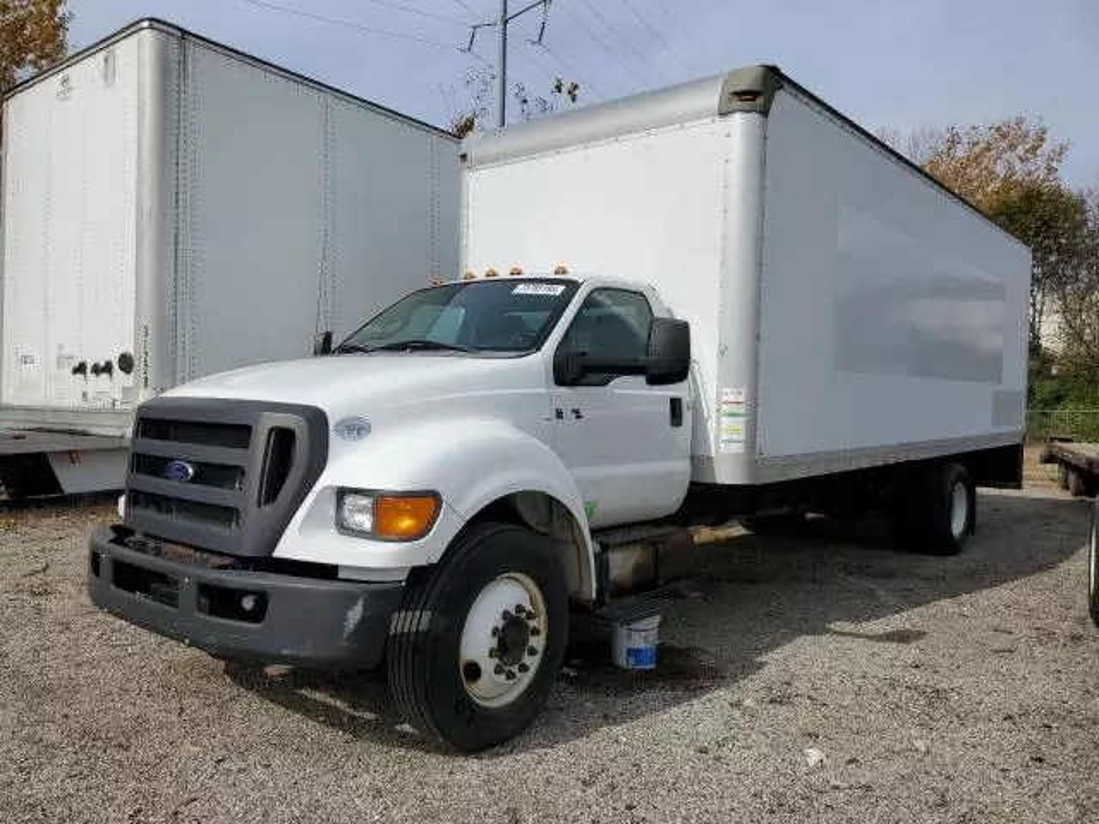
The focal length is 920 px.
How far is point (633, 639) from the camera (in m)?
4.902
